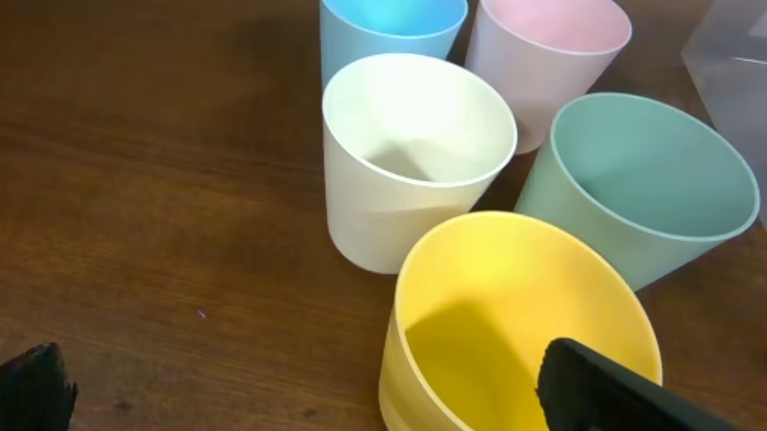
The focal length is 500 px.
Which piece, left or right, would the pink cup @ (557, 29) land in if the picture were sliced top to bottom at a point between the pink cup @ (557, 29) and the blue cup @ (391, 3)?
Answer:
right
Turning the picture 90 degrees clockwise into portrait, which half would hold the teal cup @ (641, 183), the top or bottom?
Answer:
bottom
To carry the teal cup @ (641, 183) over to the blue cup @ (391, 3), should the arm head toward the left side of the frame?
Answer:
yes
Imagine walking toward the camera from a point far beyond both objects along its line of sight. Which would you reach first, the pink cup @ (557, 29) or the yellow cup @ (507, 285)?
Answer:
the pink cup
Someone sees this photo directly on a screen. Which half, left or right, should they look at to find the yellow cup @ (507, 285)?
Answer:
right
